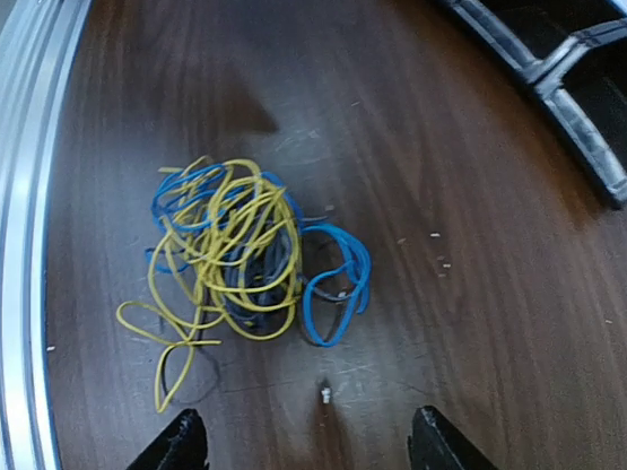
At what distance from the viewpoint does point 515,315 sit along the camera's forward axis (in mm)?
231

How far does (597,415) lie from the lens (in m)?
0.206

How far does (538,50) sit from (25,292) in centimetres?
51.2

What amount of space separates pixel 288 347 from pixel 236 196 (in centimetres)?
9.3

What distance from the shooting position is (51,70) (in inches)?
11.37

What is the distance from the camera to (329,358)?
219mm

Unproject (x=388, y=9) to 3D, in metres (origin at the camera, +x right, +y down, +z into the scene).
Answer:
(0.075, -0.220, 0.327)

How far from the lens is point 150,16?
0.315 meters

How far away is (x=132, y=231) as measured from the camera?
0.786ft

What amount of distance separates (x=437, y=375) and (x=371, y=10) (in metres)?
0.322

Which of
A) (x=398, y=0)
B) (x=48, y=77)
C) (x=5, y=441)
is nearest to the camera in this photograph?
(x=5, y=441)

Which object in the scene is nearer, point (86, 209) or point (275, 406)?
point (275, 406)

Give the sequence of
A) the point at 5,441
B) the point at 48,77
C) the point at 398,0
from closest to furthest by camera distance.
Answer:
the point at 5,441, the point at 48,77, the point at 398,0

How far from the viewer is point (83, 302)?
221mm

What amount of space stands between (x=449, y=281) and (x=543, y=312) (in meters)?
0.078

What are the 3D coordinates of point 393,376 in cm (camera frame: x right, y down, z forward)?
(4.8, 8.5, 21.6)

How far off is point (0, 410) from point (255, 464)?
18.7 centimetres

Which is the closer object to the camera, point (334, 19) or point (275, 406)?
point (275, 406)

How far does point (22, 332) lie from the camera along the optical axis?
0.685 feet

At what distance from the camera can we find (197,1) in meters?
0.323

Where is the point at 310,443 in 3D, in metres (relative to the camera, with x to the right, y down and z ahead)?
(-0.001, 0.121, 0.201)

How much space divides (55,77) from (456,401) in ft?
1.394
